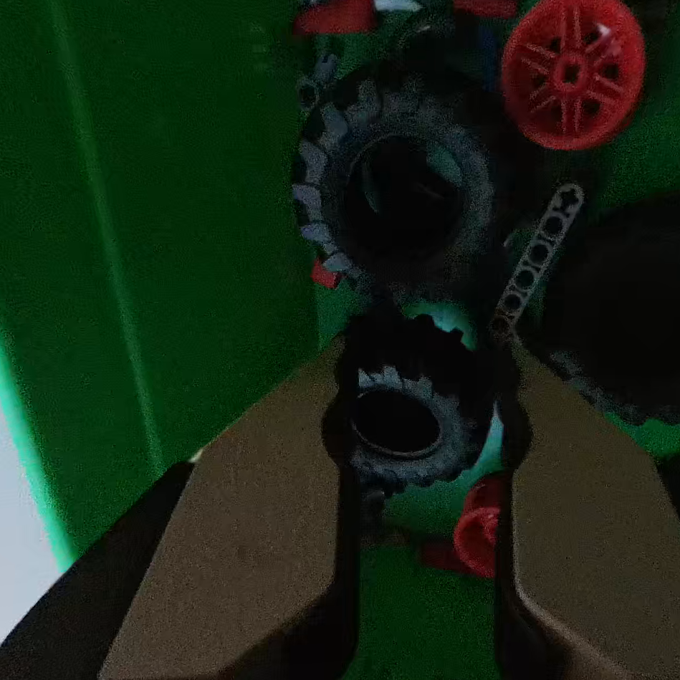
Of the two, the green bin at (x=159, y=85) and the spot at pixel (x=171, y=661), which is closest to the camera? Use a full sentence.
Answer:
Depth-wise, of the green bin at (x=159, y=85) and the spot at pixel (x=171, y=661), the nearer is the spot at pixel (x=171, y=661).
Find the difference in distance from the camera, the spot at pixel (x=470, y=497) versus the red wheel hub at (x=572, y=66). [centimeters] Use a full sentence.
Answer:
Relative to the red wheel hub at (x=572, y=66), the spot at pixel (x=470, y=497) is further back by 6.0 cm.
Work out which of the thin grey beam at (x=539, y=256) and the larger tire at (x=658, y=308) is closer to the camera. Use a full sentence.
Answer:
Checking the thin grey beam at (x=539, y=256) against the larger tire at (x=658, y=308), the one with less depth is the larger tire.
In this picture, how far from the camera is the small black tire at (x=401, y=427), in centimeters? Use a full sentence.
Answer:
The camera sees the small black tire at (x=401, y=427) at a depth of 14.9 cm.
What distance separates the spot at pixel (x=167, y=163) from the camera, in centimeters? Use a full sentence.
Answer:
The photo places the spot at pixel (x=167, y=163) at a depth of 13.1 cm.
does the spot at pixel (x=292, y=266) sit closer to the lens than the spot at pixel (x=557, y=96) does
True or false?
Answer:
False.
